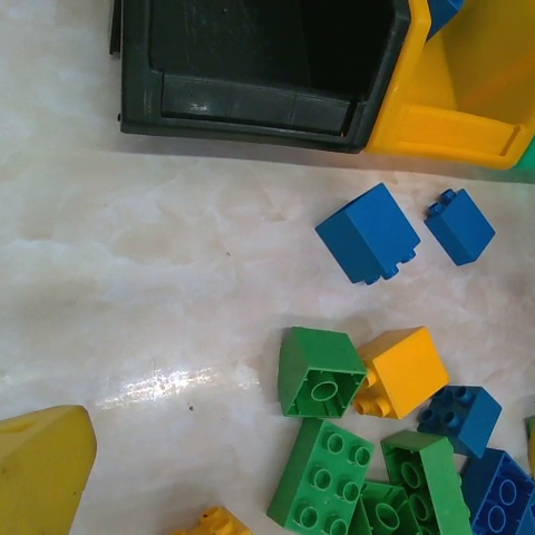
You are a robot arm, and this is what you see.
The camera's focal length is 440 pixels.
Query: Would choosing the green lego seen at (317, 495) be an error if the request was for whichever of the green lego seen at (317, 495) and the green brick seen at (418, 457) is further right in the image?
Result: yes
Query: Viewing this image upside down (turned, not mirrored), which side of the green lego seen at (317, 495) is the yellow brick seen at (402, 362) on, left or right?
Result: left
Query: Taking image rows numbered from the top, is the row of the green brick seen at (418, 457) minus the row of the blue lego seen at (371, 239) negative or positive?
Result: positive
